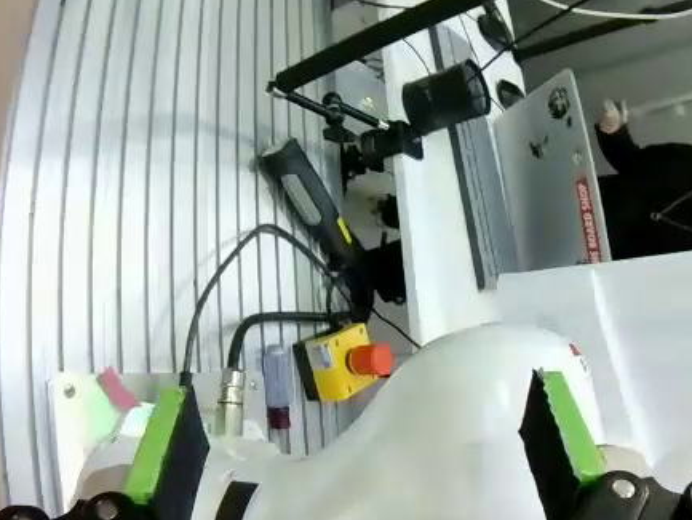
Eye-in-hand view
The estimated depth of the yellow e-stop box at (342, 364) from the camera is 64cm.
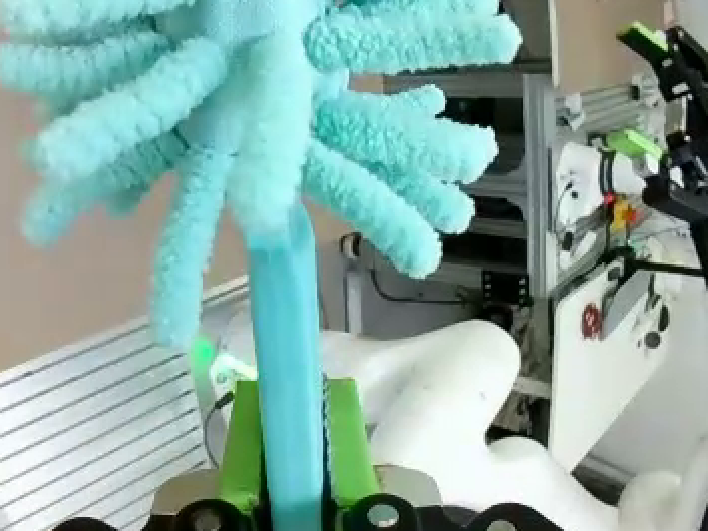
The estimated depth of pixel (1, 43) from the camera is 57cm.
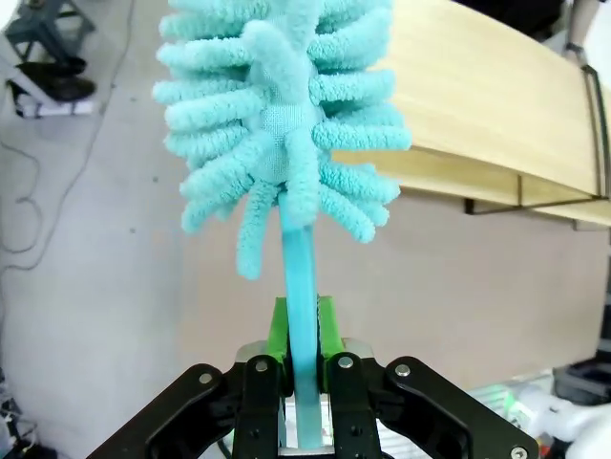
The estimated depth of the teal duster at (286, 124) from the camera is 9cm.
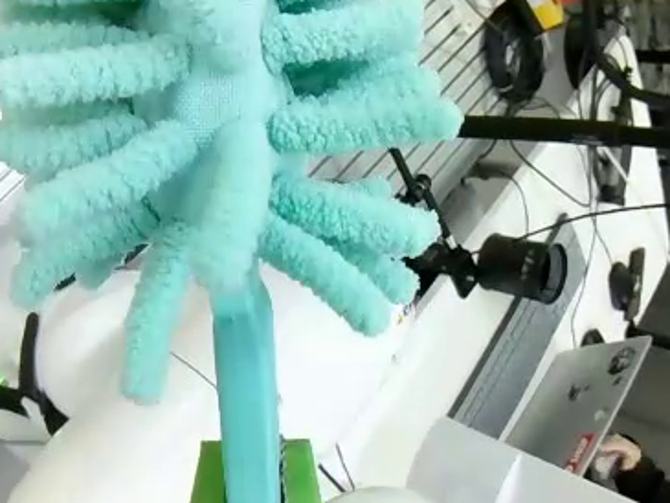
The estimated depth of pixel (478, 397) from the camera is 93cm.
